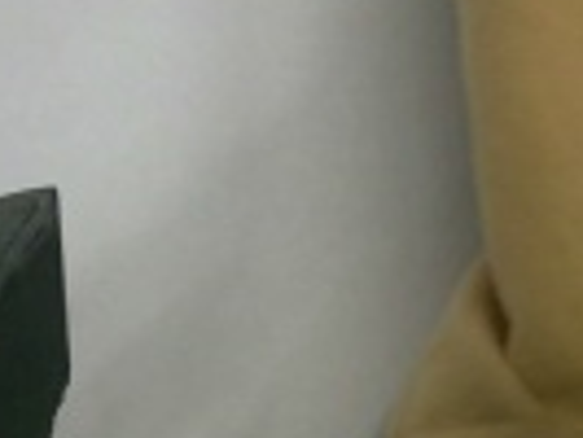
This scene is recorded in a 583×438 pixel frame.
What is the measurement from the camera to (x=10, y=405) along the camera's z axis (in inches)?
3.20

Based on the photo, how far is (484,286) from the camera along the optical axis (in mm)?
164

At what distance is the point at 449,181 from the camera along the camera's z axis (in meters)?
0.18

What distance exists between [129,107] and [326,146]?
3.7 cm

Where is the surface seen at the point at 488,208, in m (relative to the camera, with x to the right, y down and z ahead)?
(0.033, -0.002, 0.162)

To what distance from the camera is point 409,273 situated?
171mm

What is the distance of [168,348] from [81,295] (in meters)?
0.02

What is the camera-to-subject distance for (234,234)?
163 mm

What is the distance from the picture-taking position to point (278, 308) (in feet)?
0.53

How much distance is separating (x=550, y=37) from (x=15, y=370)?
0.384 feet

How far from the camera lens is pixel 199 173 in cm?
16.5

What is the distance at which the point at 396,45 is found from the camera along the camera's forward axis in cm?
19.0

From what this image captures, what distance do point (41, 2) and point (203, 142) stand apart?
0.126 feet

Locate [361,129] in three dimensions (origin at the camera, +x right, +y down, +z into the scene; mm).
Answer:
(13, -17, 180)

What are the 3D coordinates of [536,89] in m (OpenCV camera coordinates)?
(0.042, -0.022, 0.163)

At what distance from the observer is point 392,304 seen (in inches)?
6.61

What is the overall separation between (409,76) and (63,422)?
0.307 feet

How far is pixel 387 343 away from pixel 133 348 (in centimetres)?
4.4
